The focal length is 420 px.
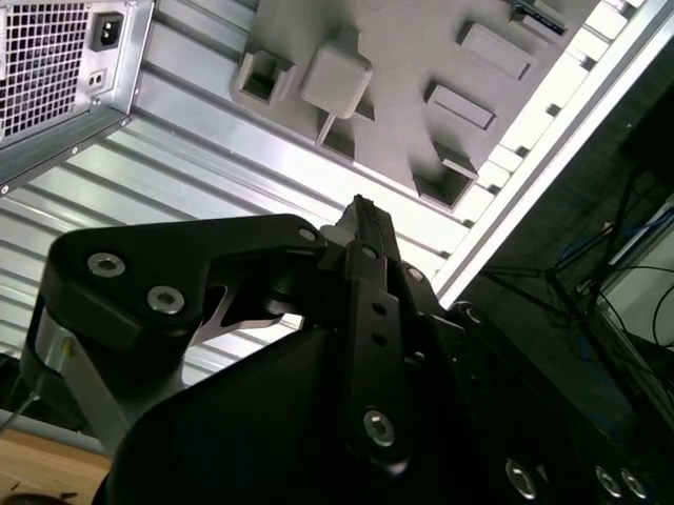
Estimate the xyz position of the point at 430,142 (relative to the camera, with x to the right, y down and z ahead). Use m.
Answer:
(0.080, -0.091, 0.351)

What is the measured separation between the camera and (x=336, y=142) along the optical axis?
1.095 feet

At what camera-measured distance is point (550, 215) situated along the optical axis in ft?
4.286

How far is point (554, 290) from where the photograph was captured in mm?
1218

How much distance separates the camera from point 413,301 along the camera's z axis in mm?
111

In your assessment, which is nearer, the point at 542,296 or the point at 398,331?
the point at 398,331

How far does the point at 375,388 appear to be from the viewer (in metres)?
0.071

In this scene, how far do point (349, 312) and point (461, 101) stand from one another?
0.284 meters

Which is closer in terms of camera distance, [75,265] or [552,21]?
[75,265]

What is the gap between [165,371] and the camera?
0.248 ft

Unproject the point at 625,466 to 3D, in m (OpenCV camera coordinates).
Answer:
(0.058, 0.043, 0.082)

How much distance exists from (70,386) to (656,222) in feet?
4.157

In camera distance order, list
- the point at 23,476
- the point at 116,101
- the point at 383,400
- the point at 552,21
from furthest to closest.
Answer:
the point at 23,476 → the point at 116,101 → the point at 552,21 → the point at 383,400

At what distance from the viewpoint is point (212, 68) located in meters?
0.333

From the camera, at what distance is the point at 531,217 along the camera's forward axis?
1.314 meters

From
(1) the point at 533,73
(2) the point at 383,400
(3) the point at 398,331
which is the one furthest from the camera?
(1) the point at 533,73

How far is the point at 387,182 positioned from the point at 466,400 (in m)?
0.318

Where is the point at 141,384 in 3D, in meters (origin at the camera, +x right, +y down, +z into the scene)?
(-0.033, 0.023, 0.071)

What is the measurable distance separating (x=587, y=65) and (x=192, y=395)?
1.234 feet

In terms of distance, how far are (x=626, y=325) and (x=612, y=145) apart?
592 millimetres

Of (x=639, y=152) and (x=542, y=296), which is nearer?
(x=639, y=152)

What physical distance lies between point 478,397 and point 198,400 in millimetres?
51

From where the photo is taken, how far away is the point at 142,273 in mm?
77
